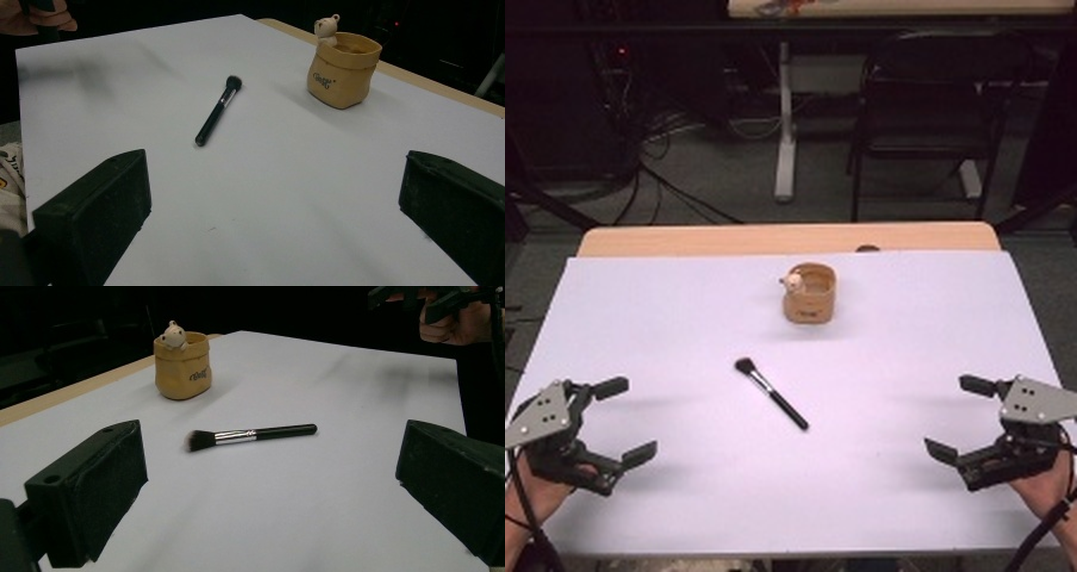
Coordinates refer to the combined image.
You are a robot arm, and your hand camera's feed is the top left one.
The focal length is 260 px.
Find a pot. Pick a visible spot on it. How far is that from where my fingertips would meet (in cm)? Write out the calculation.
Where the fingertips would meet: at (272, 158), depth: about 11.2 cm
Pot: at (345, 69), depth: about 30.9 cm
Ahead = object depth - fingertip depth = 30.9 - 11.2 = 19.7 cm
Right of the fingertips: about 10.2 cm
Down from the fingertips: about -9.4 cm
Total distance = sqrt(ahead^2 + right^2 + down^2) = sqrt(19.7^2 + 10.2^2 + (-9.4)^2) = 24.1 cm
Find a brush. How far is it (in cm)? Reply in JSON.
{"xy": [218, 111], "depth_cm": 32.0}
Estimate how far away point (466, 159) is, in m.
0.27
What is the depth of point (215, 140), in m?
0.29
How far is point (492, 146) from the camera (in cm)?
29.0
